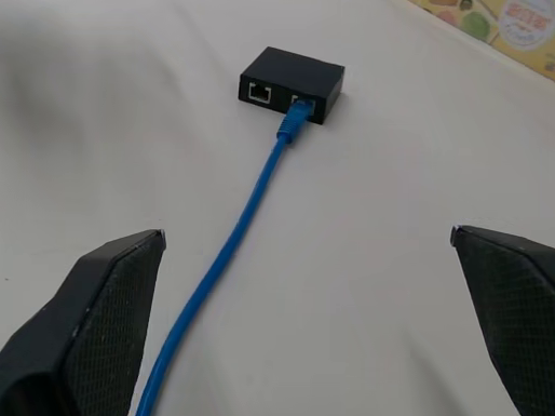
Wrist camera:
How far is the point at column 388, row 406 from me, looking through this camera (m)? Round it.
0.15 m
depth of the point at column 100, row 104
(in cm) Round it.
24 cm
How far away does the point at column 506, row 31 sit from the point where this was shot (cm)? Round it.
35 cm
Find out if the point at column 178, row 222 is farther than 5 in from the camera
yes
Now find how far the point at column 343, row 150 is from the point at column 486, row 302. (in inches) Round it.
6 in
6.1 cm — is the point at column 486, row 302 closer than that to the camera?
no
